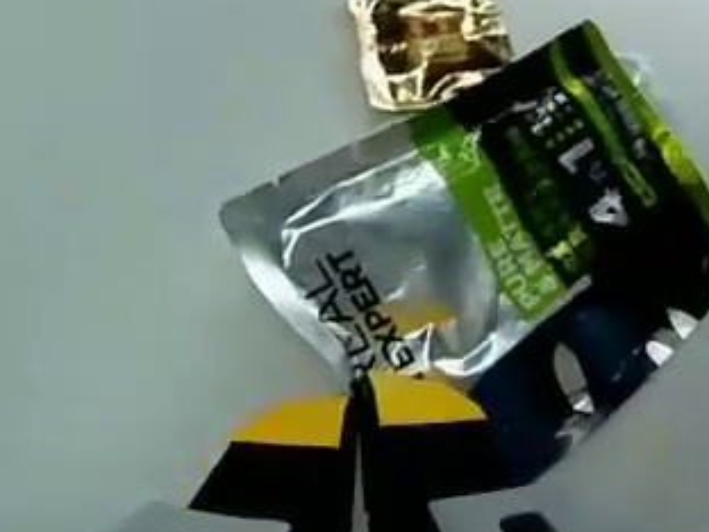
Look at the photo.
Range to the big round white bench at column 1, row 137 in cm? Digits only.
16.3
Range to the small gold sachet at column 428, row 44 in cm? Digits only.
17.2
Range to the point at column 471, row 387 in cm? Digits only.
13.5
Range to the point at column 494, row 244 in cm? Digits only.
14.1
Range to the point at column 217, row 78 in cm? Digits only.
16.9
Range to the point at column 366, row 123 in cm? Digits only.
16.3
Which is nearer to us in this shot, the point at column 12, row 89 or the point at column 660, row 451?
point at column 660, row 451
